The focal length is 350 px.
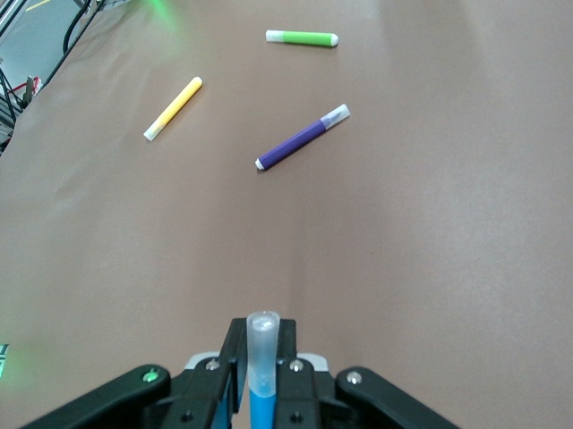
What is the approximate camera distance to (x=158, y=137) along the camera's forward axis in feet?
1.813

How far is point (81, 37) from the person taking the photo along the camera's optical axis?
874 mm

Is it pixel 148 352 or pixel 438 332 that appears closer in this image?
pixel 438 332

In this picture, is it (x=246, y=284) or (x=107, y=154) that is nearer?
(x=246, y=284)

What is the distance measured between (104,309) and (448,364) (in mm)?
385

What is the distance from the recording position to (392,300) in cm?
30.9

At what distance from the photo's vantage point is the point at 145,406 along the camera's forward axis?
0.102 m

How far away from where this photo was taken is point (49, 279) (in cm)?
48.7

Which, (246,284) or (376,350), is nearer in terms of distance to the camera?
(376,350)

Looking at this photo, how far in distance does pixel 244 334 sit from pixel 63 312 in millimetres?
413

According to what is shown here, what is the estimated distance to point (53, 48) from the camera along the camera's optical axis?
0.881 metres

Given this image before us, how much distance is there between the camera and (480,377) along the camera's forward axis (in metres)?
0.260

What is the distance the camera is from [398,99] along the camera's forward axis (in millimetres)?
413

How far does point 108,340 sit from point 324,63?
45.6cm

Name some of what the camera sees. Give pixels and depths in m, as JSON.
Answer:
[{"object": "blue marker", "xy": [260, 370], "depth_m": 0.151}]

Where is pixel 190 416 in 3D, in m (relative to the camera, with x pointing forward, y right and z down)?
(0.088, -0.025, 0.051)

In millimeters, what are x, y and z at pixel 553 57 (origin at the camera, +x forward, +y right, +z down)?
(365, 282, -168)

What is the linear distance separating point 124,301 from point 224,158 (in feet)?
0.725
